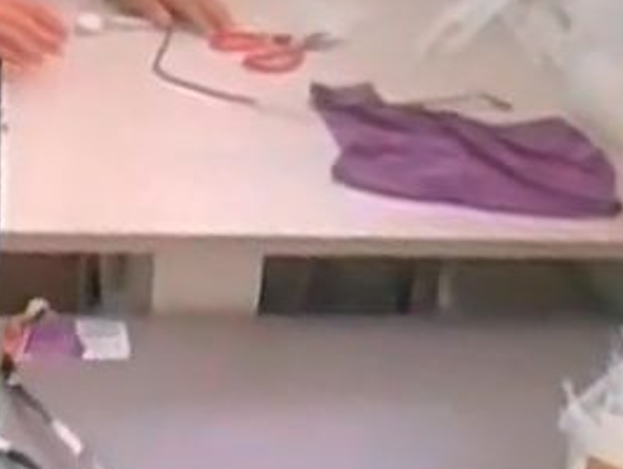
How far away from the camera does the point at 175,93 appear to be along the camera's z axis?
1.488 meters

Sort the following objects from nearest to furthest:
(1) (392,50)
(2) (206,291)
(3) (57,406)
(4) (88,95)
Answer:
1. (3) (57,406)
2. (2) (206,291)
3. (4) (88,95)
4. (1) (392,50)

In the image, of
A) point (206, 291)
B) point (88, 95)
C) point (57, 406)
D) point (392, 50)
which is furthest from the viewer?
point (392, 50)

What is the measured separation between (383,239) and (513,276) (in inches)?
23.56

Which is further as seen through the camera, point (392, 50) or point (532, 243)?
point (392, 50)

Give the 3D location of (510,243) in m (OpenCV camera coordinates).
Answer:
(0.179, 0.008, 1.336)

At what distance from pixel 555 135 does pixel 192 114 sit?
1.157ft

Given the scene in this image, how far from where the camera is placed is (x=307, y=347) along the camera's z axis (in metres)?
1.324

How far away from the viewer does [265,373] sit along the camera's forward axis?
129.1 centimetres

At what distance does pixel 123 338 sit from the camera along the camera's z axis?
50.03 inches

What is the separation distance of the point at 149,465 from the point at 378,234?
0.290 m

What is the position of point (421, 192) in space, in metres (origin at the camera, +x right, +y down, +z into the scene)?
(0.099, -0.038, 1.350)

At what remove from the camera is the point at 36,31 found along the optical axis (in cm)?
149.3

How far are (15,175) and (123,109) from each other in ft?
0.572

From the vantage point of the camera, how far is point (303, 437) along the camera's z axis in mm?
1242

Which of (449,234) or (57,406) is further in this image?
(449,234)

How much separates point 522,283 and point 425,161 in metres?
0.503

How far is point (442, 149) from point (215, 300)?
0.870 feet

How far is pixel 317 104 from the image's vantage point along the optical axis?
1485 millimetres

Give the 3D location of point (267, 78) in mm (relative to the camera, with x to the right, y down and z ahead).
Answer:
(-45, -161, 1549)

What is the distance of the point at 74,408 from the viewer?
1193 mm

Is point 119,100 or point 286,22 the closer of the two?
point 119,100

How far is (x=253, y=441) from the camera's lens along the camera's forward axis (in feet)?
4.039
